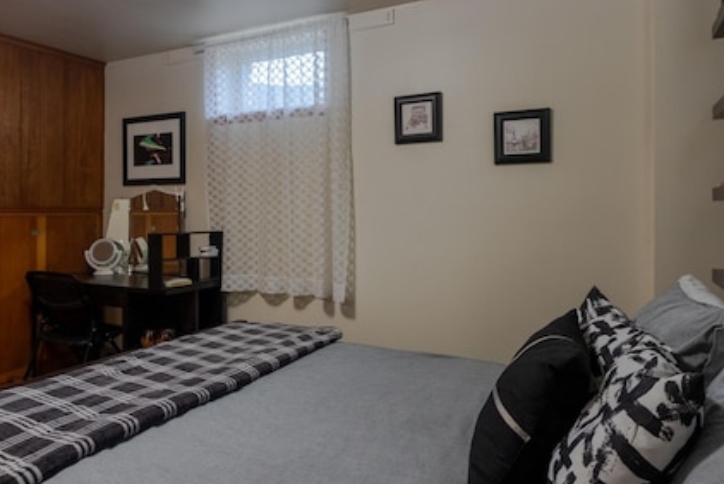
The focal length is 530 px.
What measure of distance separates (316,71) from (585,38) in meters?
1.45

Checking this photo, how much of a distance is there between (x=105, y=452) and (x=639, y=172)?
2.46m

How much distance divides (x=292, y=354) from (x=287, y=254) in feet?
4.22

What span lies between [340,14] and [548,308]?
197cm

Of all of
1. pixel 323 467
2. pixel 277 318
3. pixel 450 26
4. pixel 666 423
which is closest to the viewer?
pixel 666 423

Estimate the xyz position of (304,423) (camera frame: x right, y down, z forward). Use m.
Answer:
(-0.16, 0.49, 1.48)

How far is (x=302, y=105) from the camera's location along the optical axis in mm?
3199

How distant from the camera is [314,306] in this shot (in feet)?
10.9

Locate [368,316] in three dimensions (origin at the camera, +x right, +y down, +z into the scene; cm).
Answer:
(2, 43, 318)

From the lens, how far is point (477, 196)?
2.88 meters

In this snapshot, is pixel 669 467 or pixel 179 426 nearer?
pixel 669 467

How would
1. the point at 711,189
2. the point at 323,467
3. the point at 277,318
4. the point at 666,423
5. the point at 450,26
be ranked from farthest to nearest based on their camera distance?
the point at 277,318 > the point at 450,26 > the point at 711,189 > the point at 323,467 > the point at 666,423

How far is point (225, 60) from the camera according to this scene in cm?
337

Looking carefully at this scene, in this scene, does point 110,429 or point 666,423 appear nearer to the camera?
point 666,423

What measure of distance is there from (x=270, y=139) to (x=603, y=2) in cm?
194

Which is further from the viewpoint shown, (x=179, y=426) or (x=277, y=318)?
(x=277, y=318)

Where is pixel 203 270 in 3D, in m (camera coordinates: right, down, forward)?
(-1.07, 0.19, 3.49)

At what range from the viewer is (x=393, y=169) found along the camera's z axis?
305cm

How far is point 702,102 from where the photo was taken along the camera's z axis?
7.75 feet

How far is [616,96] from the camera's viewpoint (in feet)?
8.49

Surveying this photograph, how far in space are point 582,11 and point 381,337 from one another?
200 centimetres

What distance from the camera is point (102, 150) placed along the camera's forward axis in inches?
156

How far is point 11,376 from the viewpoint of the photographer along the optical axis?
339 centimetres
